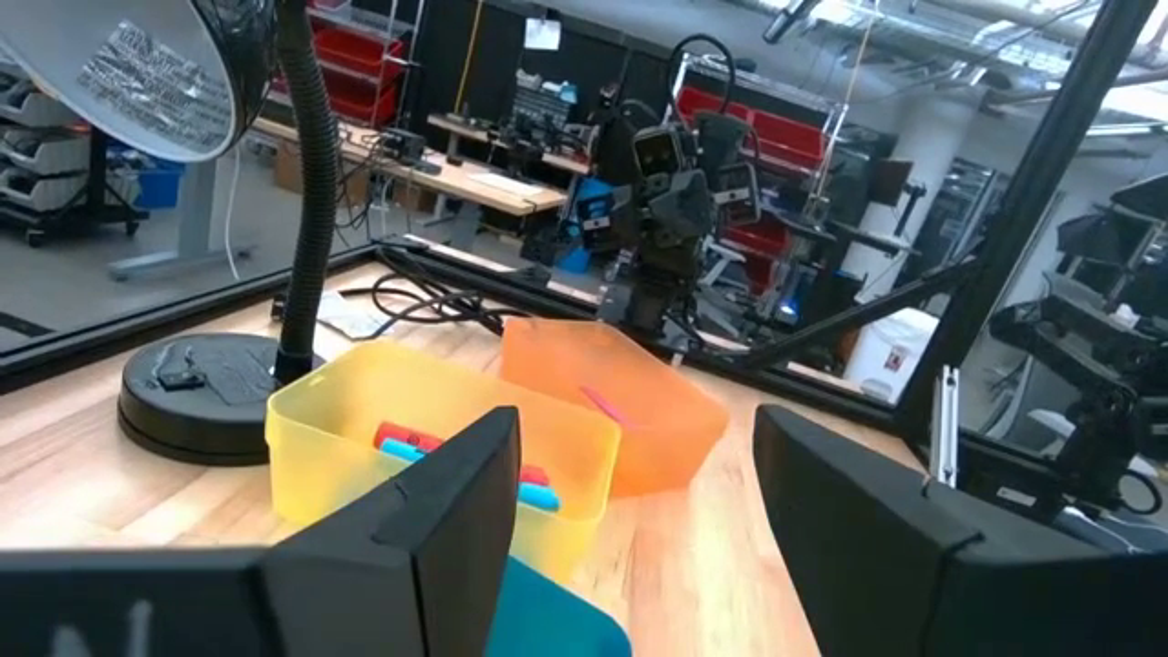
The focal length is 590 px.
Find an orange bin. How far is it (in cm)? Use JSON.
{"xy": [570, 358], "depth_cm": 59.4}
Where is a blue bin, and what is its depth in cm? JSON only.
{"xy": [550, 626], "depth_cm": 25.9}
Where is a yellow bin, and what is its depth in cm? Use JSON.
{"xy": [384, 384], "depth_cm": 41.3}
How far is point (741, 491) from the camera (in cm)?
50.3
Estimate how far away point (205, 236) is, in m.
2.746
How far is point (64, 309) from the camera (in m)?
2.102
